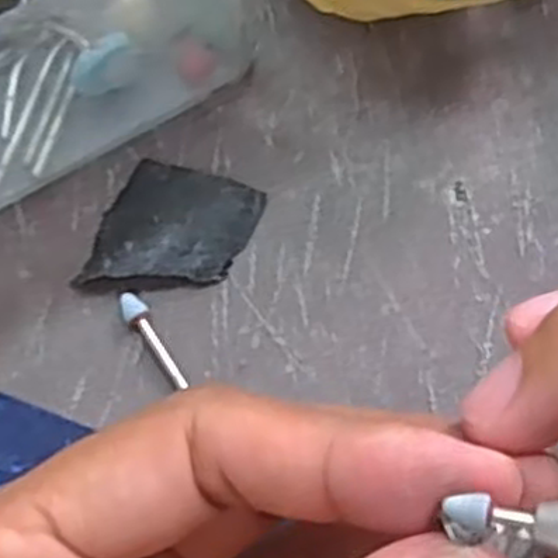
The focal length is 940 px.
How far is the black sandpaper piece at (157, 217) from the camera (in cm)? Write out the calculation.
Endpoints: (72, 283), (266, 197)
True size ≈ 4.2 cm
Size in the image = sqrt((266 - 72)^2 + (283 - 197)^2) = 212 px
Distance from the camera = focal length * true size / size in the image = 940 * 4.2 / 212 = 18.6 cm
